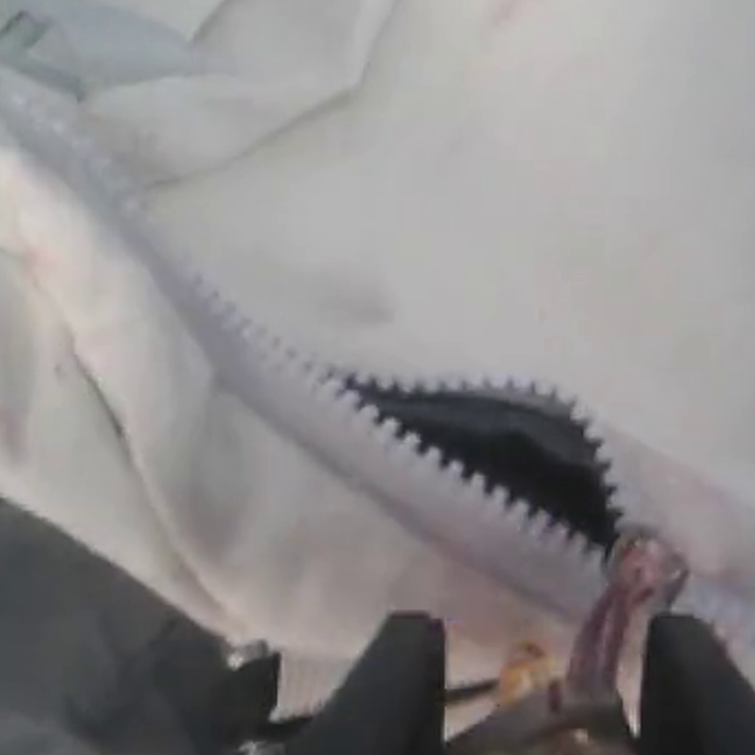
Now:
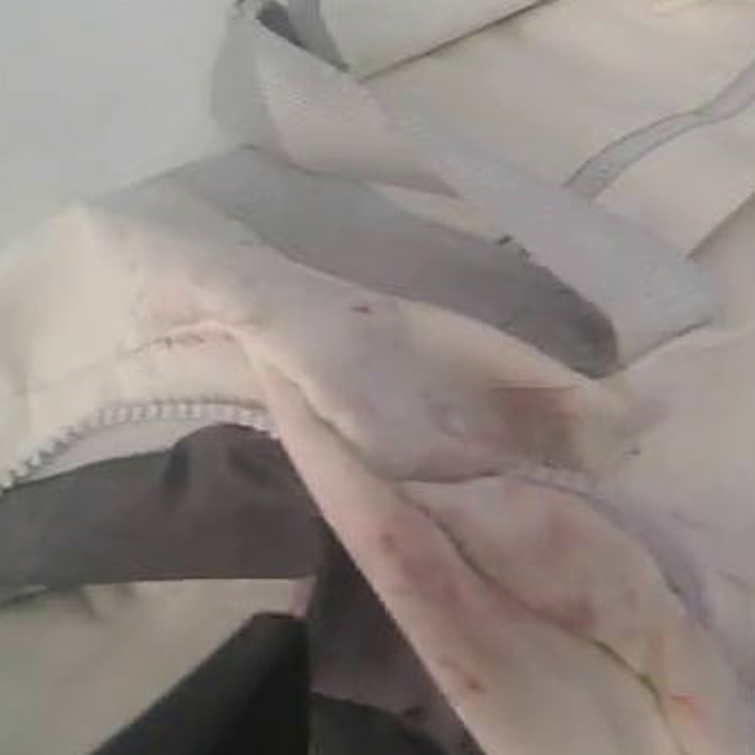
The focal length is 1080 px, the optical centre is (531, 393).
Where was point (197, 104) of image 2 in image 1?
out of view
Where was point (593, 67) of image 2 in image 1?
out of view
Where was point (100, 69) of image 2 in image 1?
out of view
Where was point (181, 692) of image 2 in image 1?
on the gripper
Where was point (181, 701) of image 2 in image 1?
on the gripper
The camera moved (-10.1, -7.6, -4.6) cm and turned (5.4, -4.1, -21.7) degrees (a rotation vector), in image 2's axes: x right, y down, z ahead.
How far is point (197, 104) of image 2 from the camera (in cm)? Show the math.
Same point in image 1: out of view, so can't triangulate
Depth by eye ~ 31.7 cm
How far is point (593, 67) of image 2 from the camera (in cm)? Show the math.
Same point in image 1: out of view, so can't triangulate
Depth by eye ~ 36.8 cm
